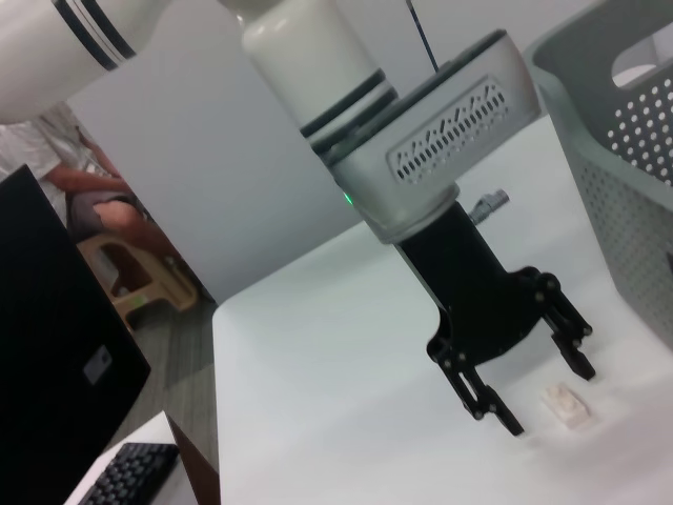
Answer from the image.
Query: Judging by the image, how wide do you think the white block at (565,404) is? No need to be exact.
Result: 2 cm.
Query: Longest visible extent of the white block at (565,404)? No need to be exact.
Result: 3 cm.
